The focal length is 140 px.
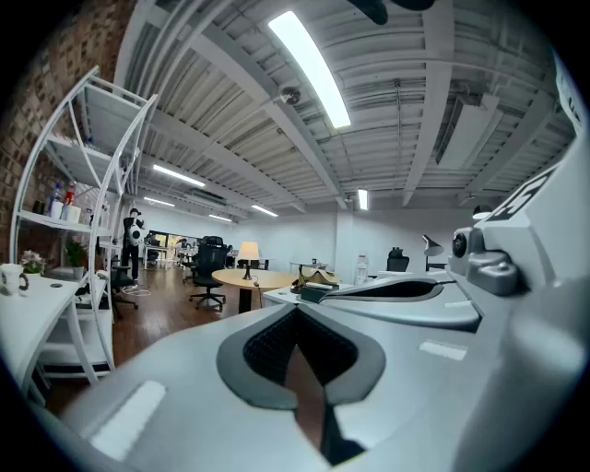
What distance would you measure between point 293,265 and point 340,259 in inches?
74.08

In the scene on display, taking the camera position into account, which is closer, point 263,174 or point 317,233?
point 263,174

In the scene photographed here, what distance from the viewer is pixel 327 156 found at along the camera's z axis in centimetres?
259.7

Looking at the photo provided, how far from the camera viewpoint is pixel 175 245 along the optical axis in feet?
15.926

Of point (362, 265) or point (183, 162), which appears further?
point (362, 265)

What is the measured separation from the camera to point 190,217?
17.355 feet

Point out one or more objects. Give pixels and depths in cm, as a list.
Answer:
- lamp (248,252): 126.3 cm

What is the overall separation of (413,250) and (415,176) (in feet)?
7.672

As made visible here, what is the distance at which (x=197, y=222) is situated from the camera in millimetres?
5380

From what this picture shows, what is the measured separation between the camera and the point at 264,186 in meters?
3.579

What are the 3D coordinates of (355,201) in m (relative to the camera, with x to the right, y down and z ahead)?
(2.152, -1.157, 4.539)

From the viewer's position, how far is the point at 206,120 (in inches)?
66.61

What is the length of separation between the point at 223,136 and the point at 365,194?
3.107 metres

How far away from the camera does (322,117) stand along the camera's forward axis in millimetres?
1686

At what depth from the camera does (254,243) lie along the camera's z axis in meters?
1.337

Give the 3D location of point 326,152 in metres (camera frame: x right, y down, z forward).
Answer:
(0.658, -1.630, 2.485)

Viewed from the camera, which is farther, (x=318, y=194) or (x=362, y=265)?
(x=318, y=194)

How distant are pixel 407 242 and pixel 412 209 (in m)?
1.063
